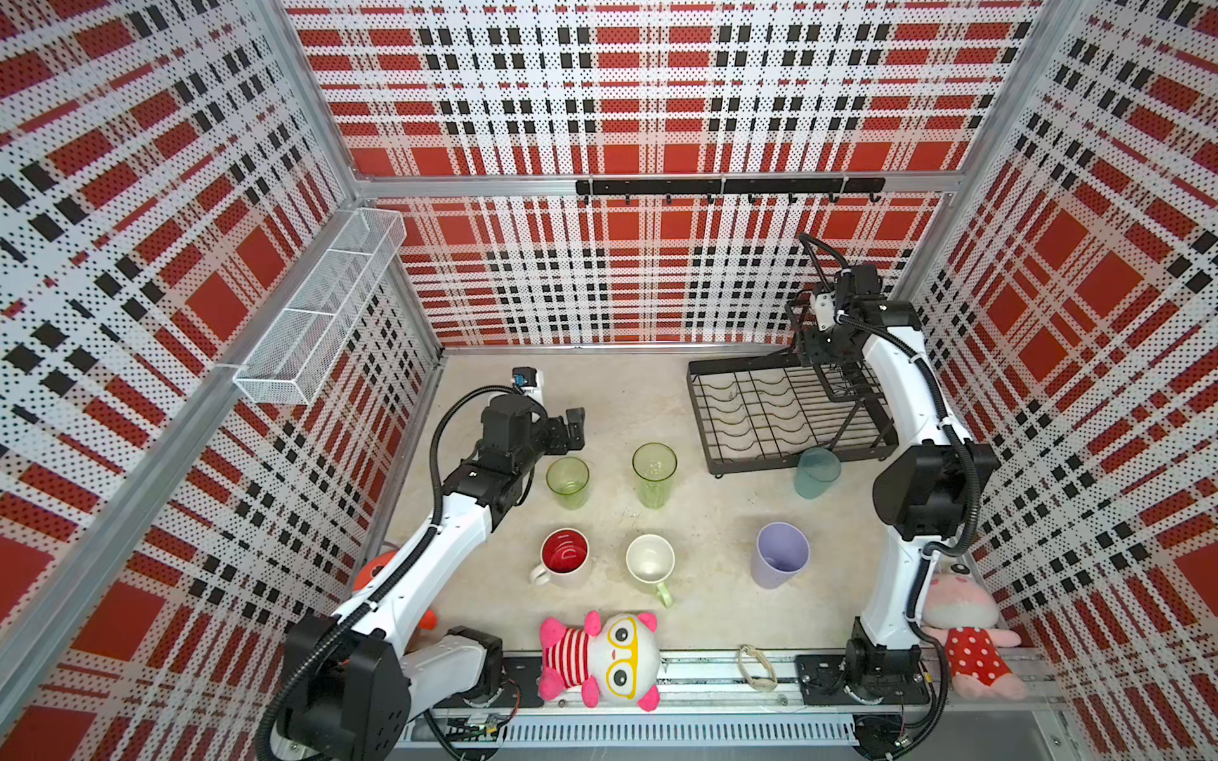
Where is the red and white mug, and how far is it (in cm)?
(564, 551), 86.6 cm
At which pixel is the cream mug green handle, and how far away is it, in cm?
(651, 559), 87.1 cm
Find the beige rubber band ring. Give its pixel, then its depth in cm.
(770, 684), 73.0 cm
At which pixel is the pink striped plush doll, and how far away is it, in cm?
(617, 658), 70.0 cm
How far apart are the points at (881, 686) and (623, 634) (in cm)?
38.9
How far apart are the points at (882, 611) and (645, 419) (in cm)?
60.5
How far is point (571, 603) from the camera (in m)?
0.83
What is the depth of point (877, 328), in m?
0.62
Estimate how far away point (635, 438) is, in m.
1.06
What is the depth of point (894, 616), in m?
0.62
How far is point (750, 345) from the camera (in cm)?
129.6
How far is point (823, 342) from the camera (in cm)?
80.2
